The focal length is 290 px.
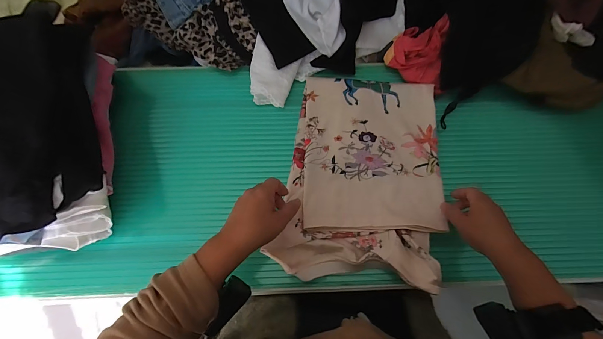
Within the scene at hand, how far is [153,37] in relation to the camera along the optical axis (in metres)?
0.636

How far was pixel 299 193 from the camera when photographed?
481 millimetres

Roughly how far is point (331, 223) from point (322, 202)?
3.7 centimetres

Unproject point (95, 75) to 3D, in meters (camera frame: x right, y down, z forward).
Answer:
(-0.347, -0.159, 0.488)

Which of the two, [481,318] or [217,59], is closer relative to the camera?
[481,318]

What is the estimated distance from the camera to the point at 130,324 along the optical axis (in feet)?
0.978

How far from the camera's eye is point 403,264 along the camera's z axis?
0.428 m

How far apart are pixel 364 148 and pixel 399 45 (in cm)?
22.8

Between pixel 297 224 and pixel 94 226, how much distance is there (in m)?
0.308

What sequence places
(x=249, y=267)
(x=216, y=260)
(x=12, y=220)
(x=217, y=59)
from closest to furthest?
(x=216, y=260) < (x=12, y=220) < (x=249, y=267) < (x=217, y=59)

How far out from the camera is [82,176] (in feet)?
1.331

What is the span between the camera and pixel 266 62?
0.537 m

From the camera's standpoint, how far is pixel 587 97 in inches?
21.33

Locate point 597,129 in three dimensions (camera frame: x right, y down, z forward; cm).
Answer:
(57.2, -7.7, 56.0)

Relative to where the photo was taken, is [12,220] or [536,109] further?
[536,109]

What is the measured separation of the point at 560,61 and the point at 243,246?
2.096ft

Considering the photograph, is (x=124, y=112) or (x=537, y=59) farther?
(x=124, y=112)

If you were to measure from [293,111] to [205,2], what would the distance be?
0.270 meters

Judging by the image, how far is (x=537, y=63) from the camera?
0.515 meters

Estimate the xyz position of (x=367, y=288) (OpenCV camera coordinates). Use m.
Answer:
(0.102, 0.184, 0.449)

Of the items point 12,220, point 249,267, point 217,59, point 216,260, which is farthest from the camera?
point 217,59

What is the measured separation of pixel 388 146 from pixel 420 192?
97 mm

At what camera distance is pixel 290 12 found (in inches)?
21.12
